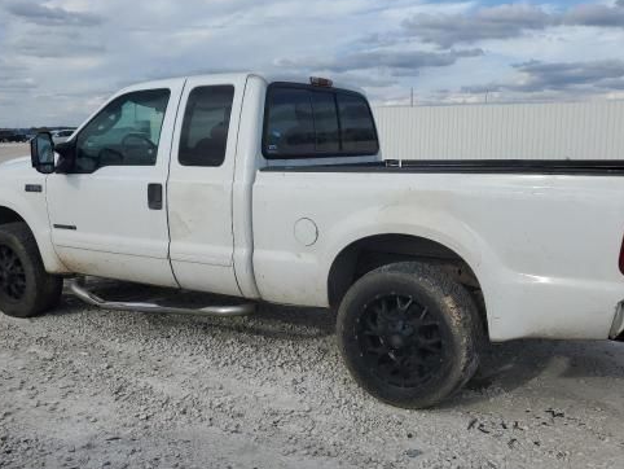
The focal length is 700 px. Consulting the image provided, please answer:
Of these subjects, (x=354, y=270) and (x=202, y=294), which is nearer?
(x=354, y=270)

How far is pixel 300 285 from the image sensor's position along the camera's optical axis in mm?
4447

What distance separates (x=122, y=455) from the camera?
3577 mm

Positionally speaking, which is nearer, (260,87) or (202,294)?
(260,87)

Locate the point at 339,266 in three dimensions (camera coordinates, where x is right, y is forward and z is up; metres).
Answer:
(0.17, 4.37, -0.20)

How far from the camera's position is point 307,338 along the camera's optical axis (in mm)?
5454

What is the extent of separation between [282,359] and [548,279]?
6.87 ft

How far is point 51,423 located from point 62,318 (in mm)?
2224

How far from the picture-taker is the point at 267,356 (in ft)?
16.6

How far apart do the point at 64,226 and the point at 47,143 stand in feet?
2.15

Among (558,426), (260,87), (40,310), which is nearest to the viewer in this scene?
(558,426)

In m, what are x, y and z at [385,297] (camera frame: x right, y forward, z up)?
(0.43, 4.08, -0.37)

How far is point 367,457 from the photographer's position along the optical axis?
355 cm

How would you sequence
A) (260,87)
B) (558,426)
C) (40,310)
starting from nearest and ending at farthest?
(558,426), (260,87), (40,310)

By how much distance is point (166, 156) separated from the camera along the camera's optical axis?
195 inches

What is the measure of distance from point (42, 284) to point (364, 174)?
10.5 ft

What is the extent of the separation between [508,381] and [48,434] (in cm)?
283

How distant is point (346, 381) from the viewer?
460cm

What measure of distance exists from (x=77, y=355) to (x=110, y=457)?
5.67 feet

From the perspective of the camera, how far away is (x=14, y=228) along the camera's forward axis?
233 inches

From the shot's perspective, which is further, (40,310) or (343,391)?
(40,310)

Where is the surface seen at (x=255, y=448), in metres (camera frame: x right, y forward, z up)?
(-0.30, 3.66, -1.12)

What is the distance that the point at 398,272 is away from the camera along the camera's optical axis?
4024 millimetres
